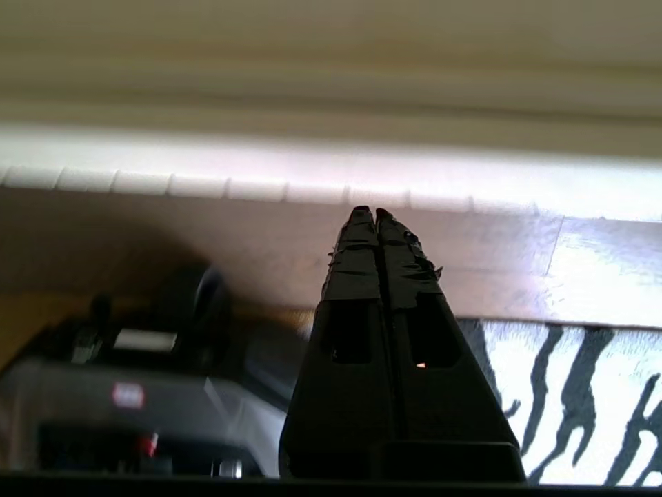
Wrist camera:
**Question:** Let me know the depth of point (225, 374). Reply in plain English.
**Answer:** Measured from the camera, point (225, 374) is 45.1 centimetres away.

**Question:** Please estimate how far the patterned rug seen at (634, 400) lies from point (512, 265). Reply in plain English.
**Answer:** The Euclidean distance from the patterned rug seen at (634, 400) to point (512, 265) measures 31.2 centimetres.

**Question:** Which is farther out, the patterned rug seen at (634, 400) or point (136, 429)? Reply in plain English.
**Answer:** Between the patterned rug seen at (634, 400) and point (136, 429), the more distant from the lens is the patterned rug seen at (634, 400).

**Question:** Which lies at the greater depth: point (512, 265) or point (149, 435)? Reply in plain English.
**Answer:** In terms of distance to the camera, between point (512, 265) and point (149, 435) the larger belongs to point (512, 265).

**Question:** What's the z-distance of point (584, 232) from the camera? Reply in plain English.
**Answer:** The image puts point (584, 232) at a depth of 59.8 centimetres.

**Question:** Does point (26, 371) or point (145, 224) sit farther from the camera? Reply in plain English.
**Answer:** Between point (26, 371) and point (145, 224), the greater distance from the camera belongs to point (145, 224).

